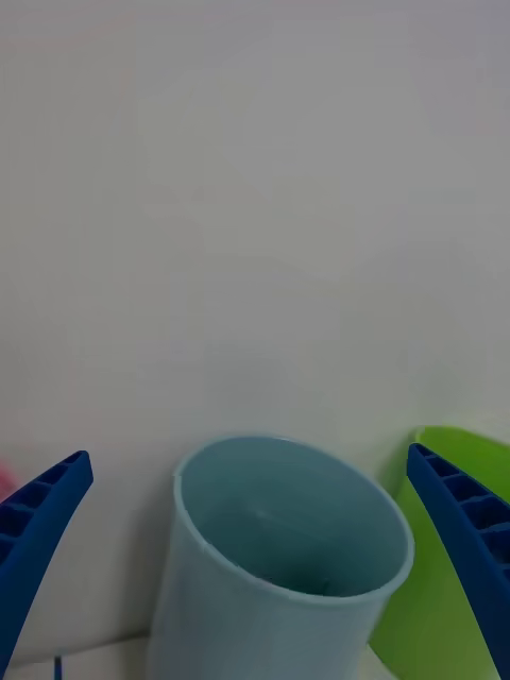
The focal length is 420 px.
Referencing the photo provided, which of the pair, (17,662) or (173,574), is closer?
(173,574)

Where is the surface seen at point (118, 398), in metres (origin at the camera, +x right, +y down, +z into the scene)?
(-0.100, 0.042, 0.310)

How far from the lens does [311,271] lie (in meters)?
0.34

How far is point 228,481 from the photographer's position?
1.153 feet

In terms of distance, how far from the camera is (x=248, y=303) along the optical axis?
1.072ft

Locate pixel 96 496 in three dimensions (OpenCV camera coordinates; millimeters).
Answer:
(-125, 123, 329)

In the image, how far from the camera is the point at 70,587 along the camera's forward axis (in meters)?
0.35

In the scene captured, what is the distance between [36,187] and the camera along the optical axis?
0.806 feet

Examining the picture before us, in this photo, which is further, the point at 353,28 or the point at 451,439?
the point at 451,439

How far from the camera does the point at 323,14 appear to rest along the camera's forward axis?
0.28 m

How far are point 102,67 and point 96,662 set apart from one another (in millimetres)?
467

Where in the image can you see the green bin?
(457, 595)

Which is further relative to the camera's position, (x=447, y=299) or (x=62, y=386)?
(x=447, y=299)

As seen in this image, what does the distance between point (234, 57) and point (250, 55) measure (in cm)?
1.2

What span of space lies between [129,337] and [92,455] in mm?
98

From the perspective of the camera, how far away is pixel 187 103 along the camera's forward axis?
0.869 feet

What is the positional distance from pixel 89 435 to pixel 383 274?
0.28 metres

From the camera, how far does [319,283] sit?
34.7 cm
